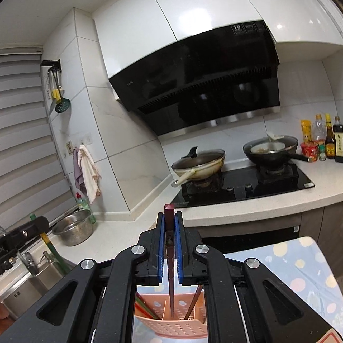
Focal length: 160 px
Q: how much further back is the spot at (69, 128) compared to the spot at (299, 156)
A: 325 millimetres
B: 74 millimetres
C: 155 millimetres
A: A
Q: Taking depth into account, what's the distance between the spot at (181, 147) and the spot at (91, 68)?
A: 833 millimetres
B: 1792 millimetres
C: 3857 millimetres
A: A
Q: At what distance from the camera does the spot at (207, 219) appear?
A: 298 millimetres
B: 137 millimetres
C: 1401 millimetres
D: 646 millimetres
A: D
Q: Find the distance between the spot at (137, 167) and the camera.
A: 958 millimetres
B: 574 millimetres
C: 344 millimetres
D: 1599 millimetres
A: A
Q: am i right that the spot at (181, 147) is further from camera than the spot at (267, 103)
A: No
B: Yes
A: B
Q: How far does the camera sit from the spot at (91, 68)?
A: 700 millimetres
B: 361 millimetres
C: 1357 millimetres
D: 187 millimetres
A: A
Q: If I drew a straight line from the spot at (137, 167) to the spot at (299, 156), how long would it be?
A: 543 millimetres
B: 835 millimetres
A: B
